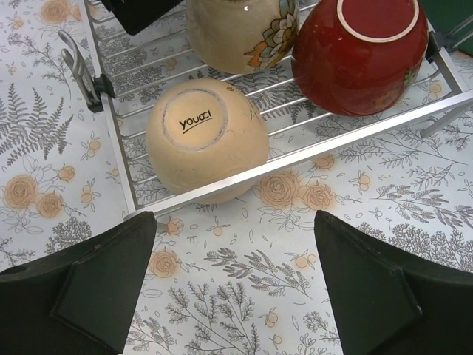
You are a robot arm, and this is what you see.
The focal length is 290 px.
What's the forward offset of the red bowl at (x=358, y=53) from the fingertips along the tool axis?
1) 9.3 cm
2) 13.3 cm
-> 2) 13.3 cm
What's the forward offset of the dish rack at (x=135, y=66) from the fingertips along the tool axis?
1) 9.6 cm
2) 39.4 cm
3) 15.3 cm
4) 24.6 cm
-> 4) 24.6 cm
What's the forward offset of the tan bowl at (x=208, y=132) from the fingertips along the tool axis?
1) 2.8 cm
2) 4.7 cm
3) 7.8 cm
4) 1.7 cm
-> 3) 7.8 cm
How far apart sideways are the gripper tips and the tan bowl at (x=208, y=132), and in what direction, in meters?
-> 0.019 m left
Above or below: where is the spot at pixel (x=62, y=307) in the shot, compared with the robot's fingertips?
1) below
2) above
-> 1) below
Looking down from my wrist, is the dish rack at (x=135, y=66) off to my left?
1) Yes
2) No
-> 1) Yes
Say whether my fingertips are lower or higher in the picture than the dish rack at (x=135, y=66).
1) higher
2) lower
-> 2) lower
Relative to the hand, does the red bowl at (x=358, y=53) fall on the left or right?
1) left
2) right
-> 2) right
